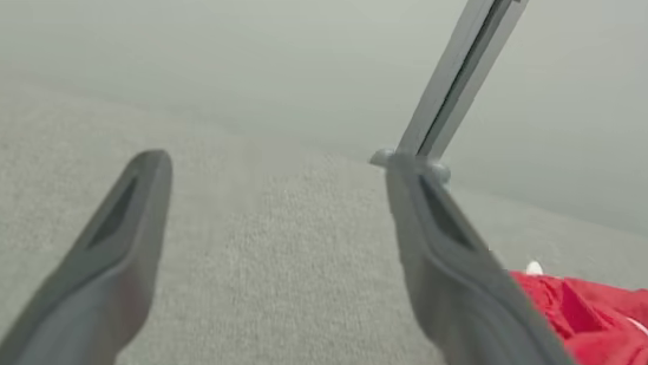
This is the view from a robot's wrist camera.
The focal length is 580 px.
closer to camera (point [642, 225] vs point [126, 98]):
point [126, 98]
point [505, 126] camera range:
77.6 centimeters
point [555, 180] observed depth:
82.7 centimeters
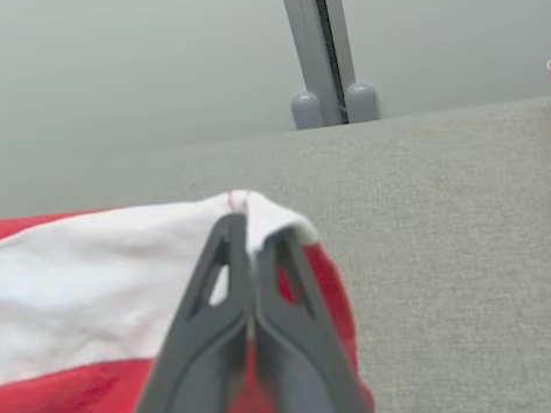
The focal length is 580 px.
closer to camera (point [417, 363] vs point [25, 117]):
point [417, 363]
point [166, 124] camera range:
82.0 centimeters
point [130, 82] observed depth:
77.8 centimeters
